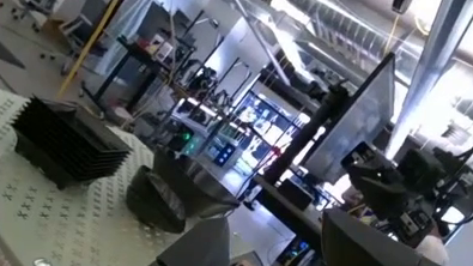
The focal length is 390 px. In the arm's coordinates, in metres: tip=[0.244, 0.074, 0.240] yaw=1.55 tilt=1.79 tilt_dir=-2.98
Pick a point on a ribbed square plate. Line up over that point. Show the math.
Ribbed square plate: pixel (71, 139)
Spot straight below the gripper: below the image
Error right in the image ≈ -0.105 m
Error up in the image ≈ 0.143 m
Image right, in the arm's axes = (cos(yaw), sin(yaw)) = (cos(1.55), sin(1.55)) = (0.021, 1.000)
Image up, in the arm's axes = (-sin(yaw), cos(yaw)) = (-1.000, 0.021)
Move = error right · image right + error up · image up = -0.105 · (0.021, 1.000) + 0.143 · (-1.000, 0.021) = (-0.145, -0.102) m
New position = tip + move = (0.244, 0.074) + (-0.145, -0.102) = (0.099, -0.028) m
Distance to move = √((-0.145)² + (-0.102)²) = 0.177 m
Lined up to begin with (within 0.02 m)? 0.177 ≥ 0.02, so no
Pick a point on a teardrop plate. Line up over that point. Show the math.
Teardrop plate: pixel (163, 192)
Spot straight below the gripper: below the image
Error right in the image ≈ -0.041 m
Error up in the image ≈ 0.223 m
Image right, in the arm's axes = (cos(yaw), sin(yaw)) = (cos(1.55), sin(1.55)) = (0.021, 1.000)
Image up, in the arm's axes = (-sin(yaw), cos(yaw)) = (-1.000, 0.021)
Move = error right · image right + error up · image up = -0.041 · (0.021, 1.000) + 0.223 · (-1.000, 0.021) = (-0.224, -0.036) m
New position = tip + move = (0.244, 0.074) + (-0.224, -0.036) = (0.020, 0.038) m
Distance to move = √((-0.224)² + (-0.036)²) = 0.227 m
Lined up to begin with (within 0.02 m)? 0.227 ≥ 0.02, so no
